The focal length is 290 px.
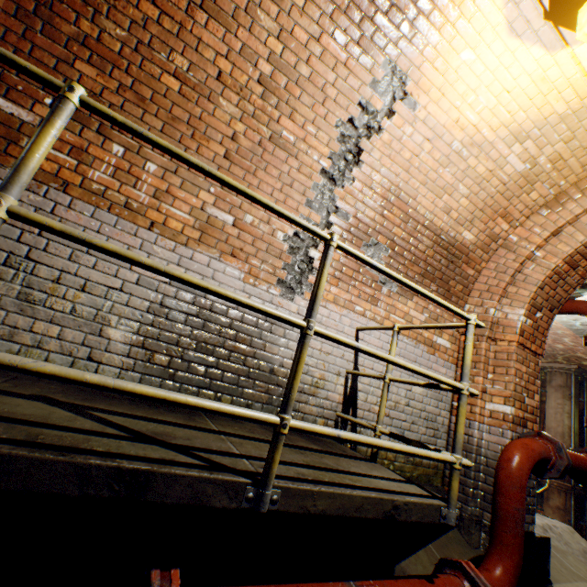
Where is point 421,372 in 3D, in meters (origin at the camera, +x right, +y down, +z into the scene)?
(0.79, 0.49, 1.82)

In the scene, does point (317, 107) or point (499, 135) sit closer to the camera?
point (317, 107)

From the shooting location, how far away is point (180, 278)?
1200mm

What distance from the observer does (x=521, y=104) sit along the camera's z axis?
3.04 m

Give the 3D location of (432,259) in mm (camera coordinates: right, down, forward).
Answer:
(1872, -463, 3953)

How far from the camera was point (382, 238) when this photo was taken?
3602mm

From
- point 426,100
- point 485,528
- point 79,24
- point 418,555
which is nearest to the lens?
point 79,24

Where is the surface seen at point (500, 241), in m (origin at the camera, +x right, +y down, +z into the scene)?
(2.95, -0.74, 4.18)

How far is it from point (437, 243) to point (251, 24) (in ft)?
10.3

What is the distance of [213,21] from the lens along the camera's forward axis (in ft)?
8.02

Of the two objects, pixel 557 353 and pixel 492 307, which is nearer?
pixel 492 307

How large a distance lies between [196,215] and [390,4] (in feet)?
8.03

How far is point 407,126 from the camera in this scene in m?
3.14

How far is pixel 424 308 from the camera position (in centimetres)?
396

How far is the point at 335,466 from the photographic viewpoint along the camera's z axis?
6.40ft

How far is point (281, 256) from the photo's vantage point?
119 inches

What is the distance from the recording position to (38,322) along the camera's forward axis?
2061mm

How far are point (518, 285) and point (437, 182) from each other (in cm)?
184

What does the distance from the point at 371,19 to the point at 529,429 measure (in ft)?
15.8

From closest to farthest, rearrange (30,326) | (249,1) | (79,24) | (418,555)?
(30,326)
(79,24)
(249,1)
(418,555)

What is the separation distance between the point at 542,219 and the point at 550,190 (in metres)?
0.37

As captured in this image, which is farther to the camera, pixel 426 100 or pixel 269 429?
pixel 426 100

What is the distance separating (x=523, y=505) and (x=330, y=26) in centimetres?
421
